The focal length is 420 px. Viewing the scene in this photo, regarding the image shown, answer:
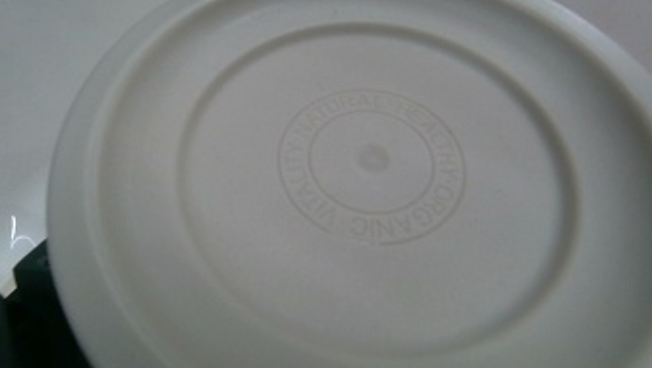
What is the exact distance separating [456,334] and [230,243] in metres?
0.040

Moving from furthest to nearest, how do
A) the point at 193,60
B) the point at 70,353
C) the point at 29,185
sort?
the point at 29,185, the point at 193,60, the point at 70,353

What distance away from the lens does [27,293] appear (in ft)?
0.207

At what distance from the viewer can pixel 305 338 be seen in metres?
0.065

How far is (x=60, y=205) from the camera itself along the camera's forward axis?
6.6cm

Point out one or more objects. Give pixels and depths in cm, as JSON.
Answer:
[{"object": "round white plate", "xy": [369, 180], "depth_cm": 8.3}]

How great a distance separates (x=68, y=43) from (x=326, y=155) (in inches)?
4.47

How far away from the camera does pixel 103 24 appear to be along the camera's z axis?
14.7cm

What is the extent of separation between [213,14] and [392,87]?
0.142 ft

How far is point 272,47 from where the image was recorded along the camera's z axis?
95 mm

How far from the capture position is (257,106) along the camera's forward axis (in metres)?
0.088

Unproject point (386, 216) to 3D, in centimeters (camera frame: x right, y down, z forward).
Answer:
(1.1, 0.6, 7.9)

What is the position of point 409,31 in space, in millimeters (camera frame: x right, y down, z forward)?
(20, -36, 99)

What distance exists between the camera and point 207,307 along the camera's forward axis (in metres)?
0.065

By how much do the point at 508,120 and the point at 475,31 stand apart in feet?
0.075

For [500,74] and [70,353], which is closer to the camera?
[70,353]

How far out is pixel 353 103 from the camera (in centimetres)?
9.1
